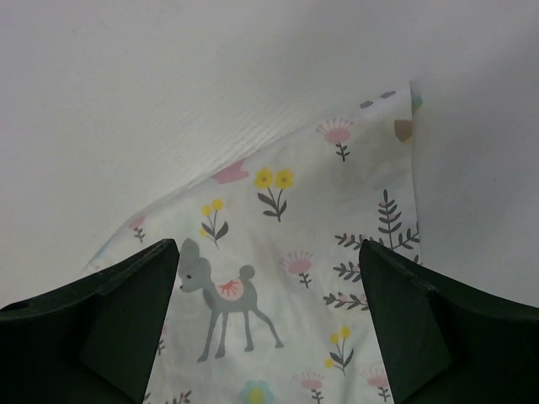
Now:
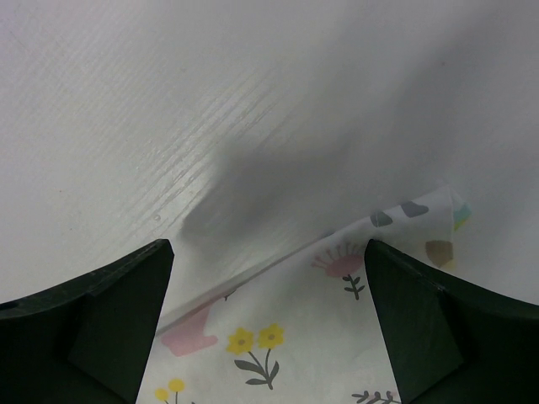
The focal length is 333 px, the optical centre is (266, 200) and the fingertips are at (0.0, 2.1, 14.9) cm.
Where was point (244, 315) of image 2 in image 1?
[268, 159]
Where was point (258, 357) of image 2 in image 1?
[274, 194]
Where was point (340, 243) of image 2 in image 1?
[336, 118]
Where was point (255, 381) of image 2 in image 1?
[269, 213]
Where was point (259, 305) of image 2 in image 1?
[278, 153]
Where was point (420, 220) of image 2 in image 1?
[390, 105]
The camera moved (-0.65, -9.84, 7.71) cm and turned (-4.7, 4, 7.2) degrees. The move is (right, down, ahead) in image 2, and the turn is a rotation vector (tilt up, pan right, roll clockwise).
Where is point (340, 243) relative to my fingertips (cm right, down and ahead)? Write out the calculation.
Same point in image 1: (336, 118)
Lens distortion: small
Corrected for the turn = (336, 118) rotated by (4.7, -4, -7.2) degrees = (301, 83)
Disparity in y = 83 - 243 = -160 px
Pixels from centre = 83 - 200 = -117 px
Depth = (focal length × move down - pixels from centre × move ahead) / disparity = (333 × (-9.84) - (-117) × 7.71) / (-160) = (-3276.72 - (-902.07)) / (-160) = -2374.65 / (-160) = 14.8 cm
Right of the camera = (x - centre x) × depth / focal length = (340 - 266) × 14.8 / 333 = 3.3 cm
Down from the camera = (y - centre y) × depth / focal length = (243 - 200) × 14.8 / 333 = 1.9 cm
Offset = (right, down, depth) - fingertips = (3.3, 1.9, 14.8) - (0.0, 2.1, 14.9) = (3.3, -0.2, -0.1) cm
Between the fingers? maybe
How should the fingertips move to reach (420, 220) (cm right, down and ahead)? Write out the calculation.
Same point in image 1: (390, 105)
Lens distortion: small
Corrected for the turn = (390, 105) rotated by (4.7, -4, -7.2) degrees = (353, 64)
Disparity in y = 64 - 220 = -156 px
Pixels from centre = 64 - 200 = -136 px
Depth = (focal length × move down - pixels from centre × move ahead) / disparity = (333 × (-9.84) - (-136) × 7.71) / (-156) = (-3276.72 - (-1048.56)) / (-156) = -2228.16 / (-156) = 14.3 cm
Right of the camera = (x - centre x) × depth / focal length = (420 - 266) × 14.3 / 333 = 6.6 cm
Down from the camera = (y - centre y) × depth / focal length = (220 - 200) × 14.3 / 333 = 0.9 cm
Offset = (right, down, depth) - fingertips = (6.6, 0.9, 14.3) - (0.0, 2.1, 14.9) = (6.6, -1.2, -0.6) cm
Between the fingers? no
